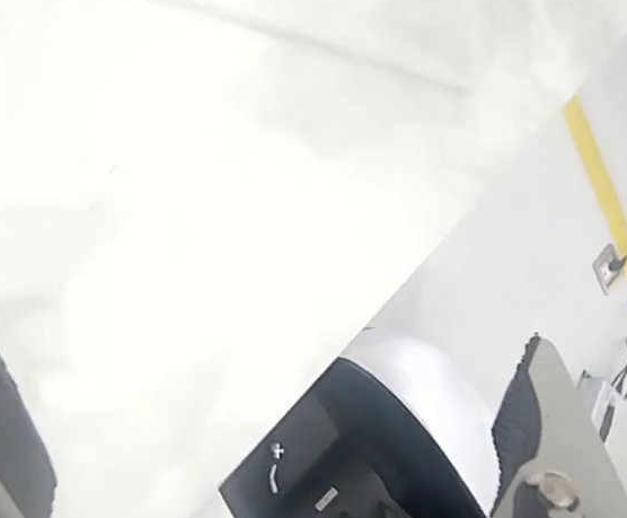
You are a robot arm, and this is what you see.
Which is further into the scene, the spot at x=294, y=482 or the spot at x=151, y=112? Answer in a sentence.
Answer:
The more distant is the spot at x=294, y=482.
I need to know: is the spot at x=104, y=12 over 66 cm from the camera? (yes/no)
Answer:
No
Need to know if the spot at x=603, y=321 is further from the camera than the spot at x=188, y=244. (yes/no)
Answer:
Yes
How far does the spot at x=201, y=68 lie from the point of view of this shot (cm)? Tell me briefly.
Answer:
31.3 cm from the camera.
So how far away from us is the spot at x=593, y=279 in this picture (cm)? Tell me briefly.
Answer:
About 163.8 cm from the camera.
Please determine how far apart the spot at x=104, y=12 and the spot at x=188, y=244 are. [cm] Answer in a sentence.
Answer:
It's about 12.6 cm.
